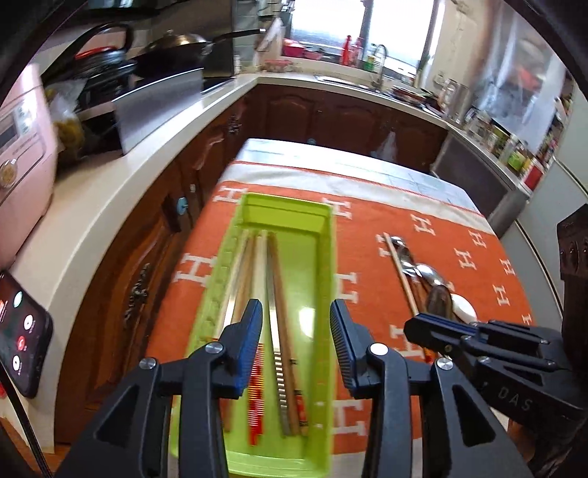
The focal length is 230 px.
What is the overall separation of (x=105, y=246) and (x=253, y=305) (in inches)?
7.61

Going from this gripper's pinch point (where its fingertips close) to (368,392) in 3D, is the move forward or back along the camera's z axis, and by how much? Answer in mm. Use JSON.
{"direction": "back", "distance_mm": 66}

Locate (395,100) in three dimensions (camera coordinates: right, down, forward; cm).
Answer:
(57.7, -83.6, 96.2)

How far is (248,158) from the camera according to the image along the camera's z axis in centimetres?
44.5

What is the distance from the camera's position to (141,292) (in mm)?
282

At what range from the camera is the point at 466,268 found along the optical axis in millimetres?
319

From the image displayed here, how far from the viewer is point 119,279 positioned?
0.240 m

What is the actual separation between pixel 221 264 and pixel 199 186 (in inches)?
14.67

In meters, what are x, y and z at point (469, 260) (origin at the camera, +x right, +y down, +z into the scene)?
(0.336, 0.020, 0.333)

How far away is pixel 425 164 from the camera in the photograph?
45.19 inches

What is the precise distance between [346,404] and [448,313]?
6.88 inches

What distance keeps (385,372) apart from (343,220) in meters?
0.299

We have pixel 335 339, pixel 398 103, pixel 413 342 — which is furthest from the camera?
pixel 398 103

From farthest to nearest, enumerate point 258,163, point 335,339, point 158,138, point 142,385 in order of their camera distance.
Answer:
point 258,163 → point 158,138 → point 335,339 → point 142,385

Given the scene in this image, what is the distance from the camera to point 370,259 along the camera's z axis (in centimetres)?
30.1

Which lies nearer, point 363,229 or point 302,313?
point 302,313

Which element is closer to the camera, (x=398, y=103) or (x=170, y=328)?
(x=170, y=328)

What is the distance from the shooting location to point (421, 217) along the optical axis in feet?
1.280

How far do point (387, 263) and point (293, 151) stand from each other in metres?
0.340

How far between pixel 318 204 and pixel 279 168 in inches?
7.01

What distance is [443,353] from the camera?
10.3 cm

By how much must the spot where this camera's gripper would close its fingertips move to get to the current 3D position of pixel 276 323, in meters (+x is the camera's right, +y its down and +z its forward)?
(-0.016, 0.040, 0.090)

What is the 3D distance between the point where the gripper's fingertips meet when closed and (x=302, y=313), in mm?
111

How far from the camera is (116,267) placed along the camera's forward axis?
0.748ft

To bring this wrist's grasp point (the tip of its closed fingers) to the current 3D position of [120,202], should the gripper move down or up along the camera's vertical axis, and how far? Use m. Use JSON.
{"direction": "up", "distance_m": 0.088}

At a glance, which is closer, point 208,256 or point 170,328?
point 170,328

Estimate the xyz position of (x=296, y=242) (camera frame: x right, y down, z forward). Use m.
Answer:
(0.004, -0.010, 0.300)
